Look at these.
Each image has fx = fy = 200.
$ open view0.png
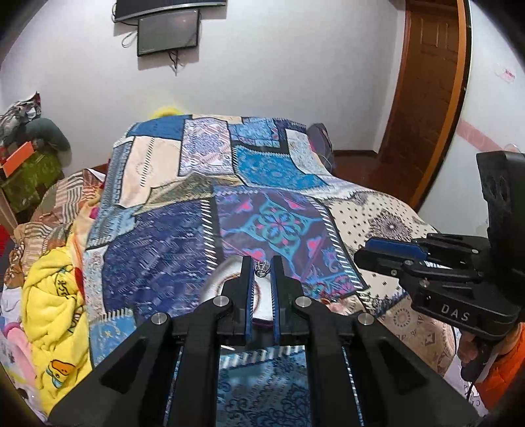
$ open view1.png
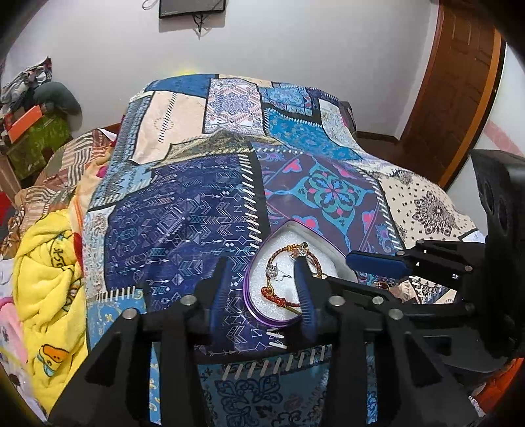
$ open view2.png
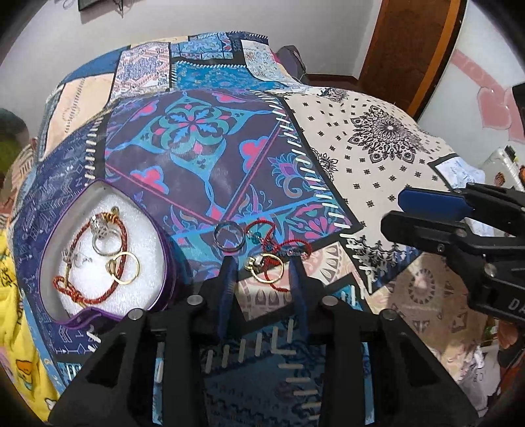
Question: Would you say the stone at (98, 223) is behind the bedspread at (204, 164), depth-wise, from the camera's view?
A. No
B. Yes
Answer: A

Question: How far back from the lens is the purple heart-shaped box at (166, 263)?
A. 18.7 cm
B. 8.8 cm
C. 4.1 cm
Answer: B

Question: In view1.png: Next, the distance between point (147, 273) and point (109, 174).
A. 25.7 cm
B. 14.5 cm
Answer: A

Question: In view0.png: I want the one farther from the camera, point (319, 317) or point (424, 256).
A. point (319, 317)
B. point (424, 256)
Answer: B

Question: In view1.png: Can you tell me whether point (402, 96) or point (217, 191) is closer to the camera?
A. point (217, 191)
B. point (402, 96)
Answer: A

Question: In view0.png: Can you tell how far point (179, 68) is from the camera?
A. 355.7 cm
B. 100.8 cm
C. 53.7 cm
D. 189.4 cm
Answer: B

